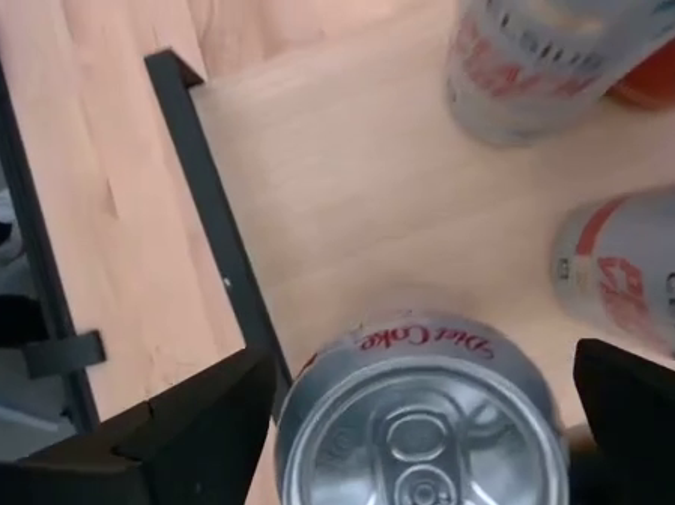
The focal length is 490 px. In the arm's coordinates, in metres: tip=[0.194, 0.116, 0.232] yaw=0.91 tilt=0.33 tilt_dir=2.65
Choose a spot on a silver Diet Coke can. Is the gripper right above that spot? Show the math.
Silver Diet Coke can: pixel (420, 450)
Going straight down, the gripper lands at: (432, 356)
Error right in the picture ≈ -0.003 m
Error up in the picture ≈ -0.011 m
Picture right, in the arm's axes = (cos(yaw), sin(yaw)) = (cos(0.91), sin(0.91)) = (0.614, 0.790)
Picture up, in the arm's axes = (-sin(yaw), cos(yaw)) = (-0.790, 0.614)
Move = error right × picture right + error up × picture up = -0.003 × (0.614, 0.790) + (-0.011) × (-0.790, 0.614) = (0.007, -0.009) m
Target = tip + move = (0.194, 0.116) + (0.007, -0.009) = (0.201, 0.107) m
Distance to move = √(0.007² + (-0.009)²) = 0.011 m
Lined up (within 0.02 m)? 0.011 < 0.02, so yes
